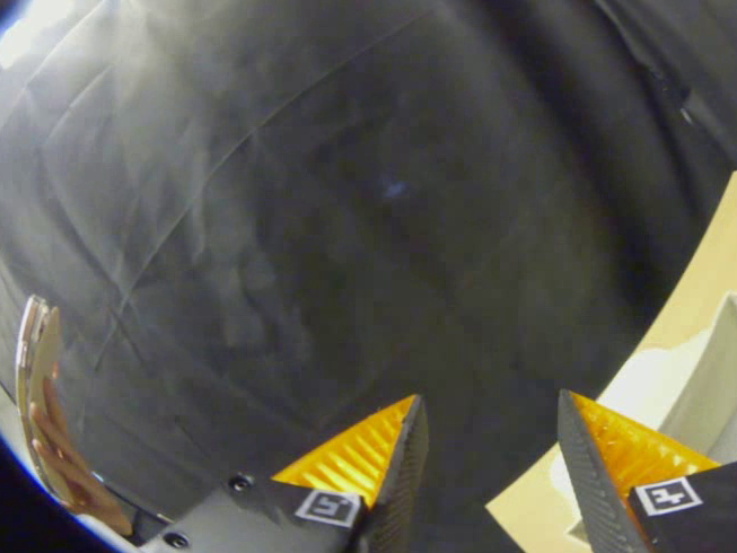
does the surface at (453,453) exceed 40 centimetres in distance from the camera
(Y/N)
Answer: Y
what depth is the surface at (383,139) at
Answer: 46.8 centimetres
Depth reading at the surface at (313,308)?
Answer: 49.5 centimetres
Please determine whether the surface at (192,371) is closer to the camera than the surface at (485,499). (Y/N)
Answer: Y
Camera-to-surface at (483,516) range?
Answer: 58.0 centimetres
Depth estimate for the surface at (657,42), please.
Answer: 43.3 centimetres
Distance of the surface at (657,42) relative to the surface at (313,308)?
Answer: 86.9 centimetres
